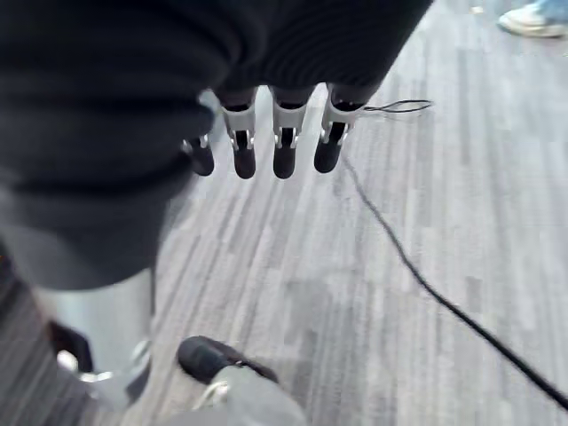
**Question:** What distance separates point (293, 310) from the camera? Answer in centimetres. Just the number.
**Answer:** 56.6

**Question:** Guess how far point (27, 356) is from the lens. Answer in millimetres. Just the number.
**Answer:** 498

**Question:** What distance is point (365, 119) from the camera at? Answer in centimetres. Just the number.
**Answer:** 81.1

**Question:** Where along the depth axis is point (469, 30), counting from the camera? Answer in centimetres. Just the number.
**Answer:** 103.3

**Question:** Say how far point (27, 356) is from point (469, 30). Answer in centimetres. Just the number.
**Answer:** 160.8

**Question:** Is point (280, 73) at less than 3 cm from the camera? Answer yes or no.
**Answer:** No.

